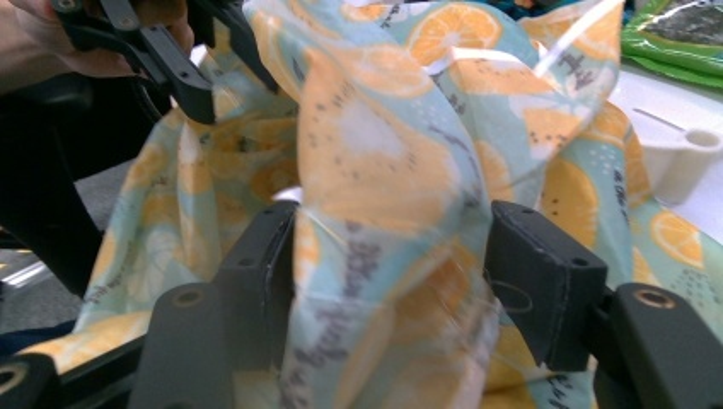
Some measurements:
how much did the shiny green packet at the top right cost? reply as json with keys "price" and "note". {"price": null, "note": "can't tell the price from the photo"}
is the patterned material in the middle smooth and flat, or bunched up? it's bunched up, with lots of folds and creases.
Need depth of the bag @ (384, 171) from the camera. Report lengths in mm. No need to be exact. Answer in a sentence. From the viewpoint of this photo, the bag @ (384, 171) is 72 mm away.
Identify the one closer to the camera: point (106, 193) or point (404, 137). Answer in a sentence. Between point (106, 193) and point (404, 137), the one that comes first in depth is point (404, 137).
Of point (312, 328) and point (517, 188), which sits deeper in the scene? Answer in a sentence. Between point (517, 188) and point (312, 328), the one that lies farther from the camera is point (517, 188).
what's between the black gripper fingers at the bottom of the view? thin material with a citrus fruit print
